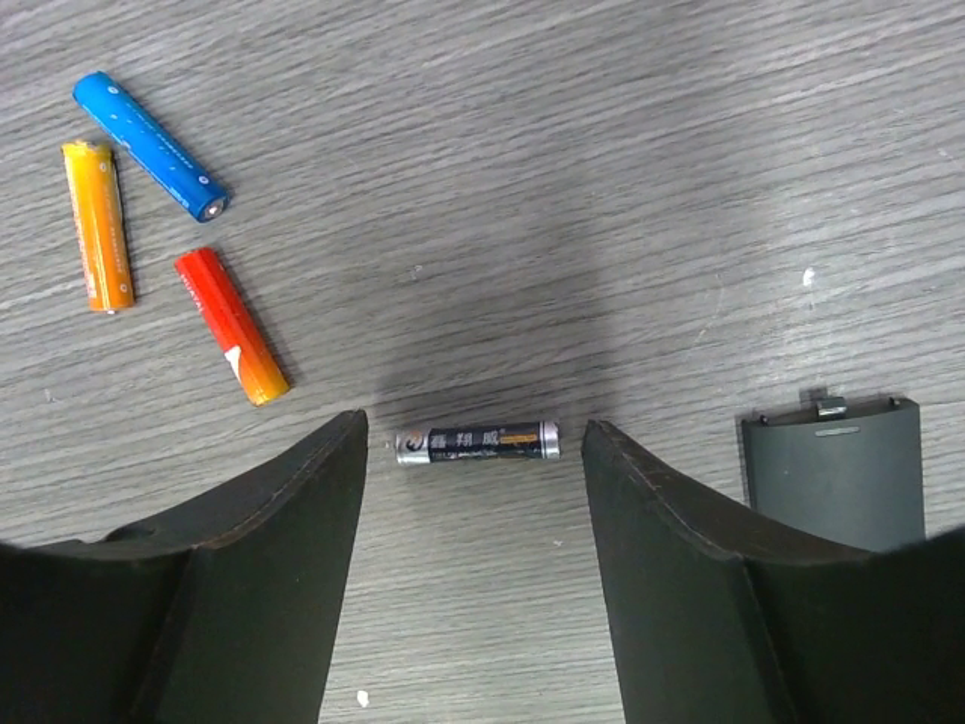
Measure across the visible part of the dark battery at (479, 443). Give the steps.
Physical size ≈ 4.3 cm
Edge pixels: (397, 449), (558, 439)
Apparent size = √((558 - 397)² + (449 - 439)²) = 161 px
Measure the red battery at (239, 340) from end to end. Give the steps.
Physical size ≈ 4.2 cm
Edge pixels: (190, 253), (272, 399)
Apparent size = √((272 - 190)² + (399 - 253)²) = 167 px
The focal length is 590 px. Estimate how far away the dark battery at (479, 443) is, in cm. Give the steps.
Depth = focal length × physical size / apparent size = 590 × 4.3 / 161 = 15.8 cm
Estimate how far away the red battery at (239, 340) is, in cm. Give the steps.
Depth = focal length × physical size / apparent size = 590 × 4.2 / 167 = 14.8 cm
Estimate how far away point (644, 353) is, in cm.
14.5
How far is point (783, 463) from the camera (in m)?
0.140
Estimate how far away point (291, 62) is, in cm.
14.2
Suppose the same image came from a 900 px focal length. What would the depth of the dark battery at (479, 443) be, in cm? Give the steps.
Depth = focal length × physical size / apparent size = 900 × 4.3 / 161 = 24.0 cm
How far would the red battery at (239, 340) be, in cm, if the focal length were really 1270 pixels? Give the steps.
Depth = focal length × physical size / apparent size = 1270 × 4.2 / 167 = 31.9 cm
